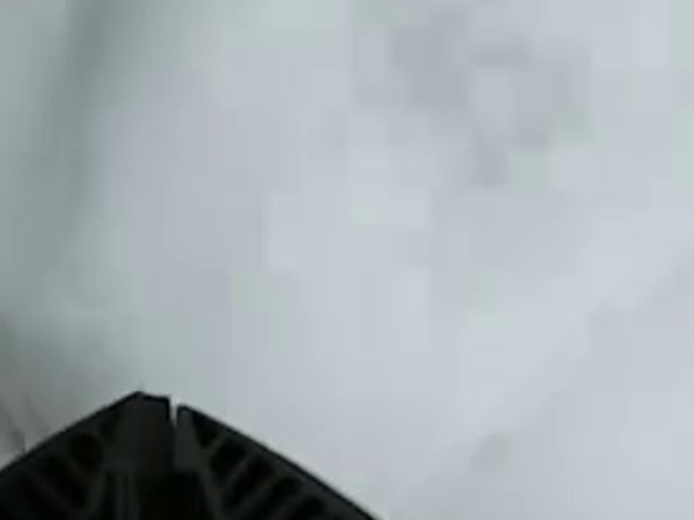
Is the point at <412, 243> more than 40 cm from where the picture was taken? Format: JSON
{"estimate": false}
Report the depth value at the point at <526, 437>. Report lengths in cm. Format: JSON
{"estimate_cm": 19.8}
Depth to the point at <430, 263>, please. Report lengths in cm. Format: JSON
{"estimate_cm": 19.0}
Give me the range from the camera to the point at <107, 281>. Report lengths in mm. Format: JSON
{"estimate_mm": 183}
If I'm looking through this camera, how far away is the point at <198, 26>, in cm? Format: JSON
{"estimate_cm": 17.6}
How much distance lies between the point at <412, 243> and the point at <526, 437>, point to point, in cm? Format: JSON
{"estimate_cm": 3.9}
